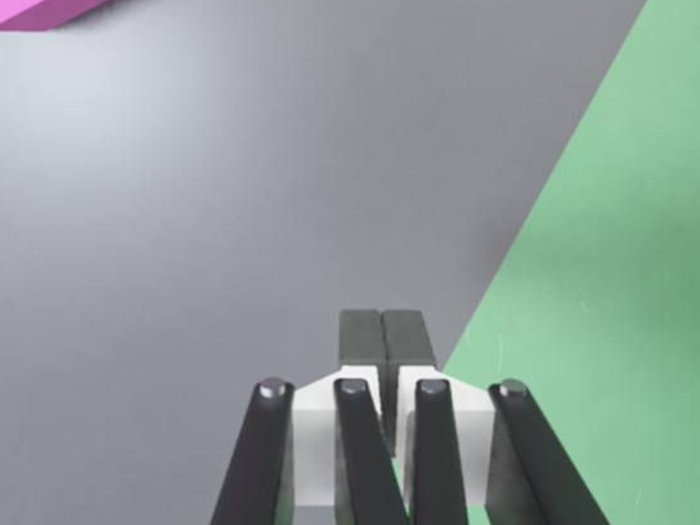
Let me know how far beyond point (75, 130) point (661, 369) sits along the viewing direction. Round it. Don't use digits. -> Four centimetres.
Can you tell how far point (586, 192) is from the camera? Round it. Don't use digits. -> Twenty-three centimetres.
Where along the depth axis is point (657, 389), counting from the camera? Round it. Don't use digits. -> Twenty-seven centimetres.
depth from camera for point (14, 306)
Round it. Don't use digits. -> Twenty-five centimetres.
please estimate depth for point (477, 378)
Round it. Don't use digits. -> Twenty-six centimetres.
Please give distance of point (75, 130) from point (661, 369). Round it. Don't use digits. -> Twenty-five centimetres.
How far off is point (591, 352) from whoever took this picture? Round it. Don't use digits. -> Twenty-six centimetres.
